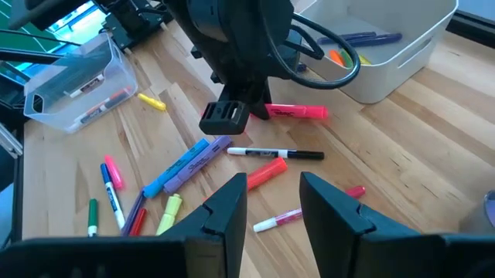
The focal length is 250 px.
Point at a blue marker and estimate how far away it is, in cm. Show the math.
Location: (151, 189)
Endpoints: (144, 196), (208, 142)
Size in pixels = √((208 − 144)² + (196 − 142)²) = 84 px
True size ≈ 12.1 cm
Depth = focal length × true size / size in pixels = 250 × 12.1 / 84 = 36.0 cm
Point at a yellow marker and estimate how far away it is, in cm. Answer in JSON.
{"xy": [174, 201], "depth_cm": 34.2}
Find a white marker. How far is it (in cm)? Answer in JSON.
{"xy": [112, 196], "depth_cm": 38.6}
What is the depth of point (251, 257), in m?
0.288
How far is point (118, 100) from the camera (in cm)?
51.3
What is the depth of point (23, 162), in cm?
52.2
